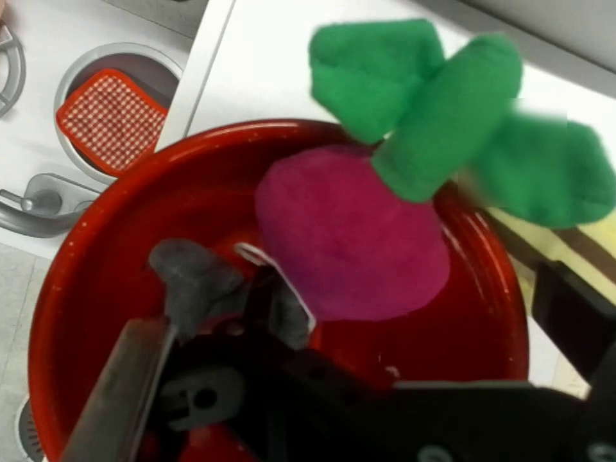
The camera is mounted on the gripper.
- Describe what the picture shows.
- A robot's or hand-held gripper is over a big red bowl holding a pinkish-purple plush vegetable with green leaves and a grey soft item, next to a sink area.
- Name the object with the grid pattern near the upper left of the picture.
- A red mesh-patterned sponge or scrubber, by the look of it.
- Give me the depth of the red bowl seen at (100, 270).
- 15.5 cm.
- Camera distance of the purple toy seen at (356, 234)?
- 12.3 cm.
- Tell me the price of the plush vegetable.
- Can't tell from the photo.
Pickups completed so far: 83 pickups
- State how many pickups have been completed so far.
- 83 pickups.
- Tell me if the surface at (367, 61) is nearer to the camera than 24 cm. Yes or no?
- Yes.
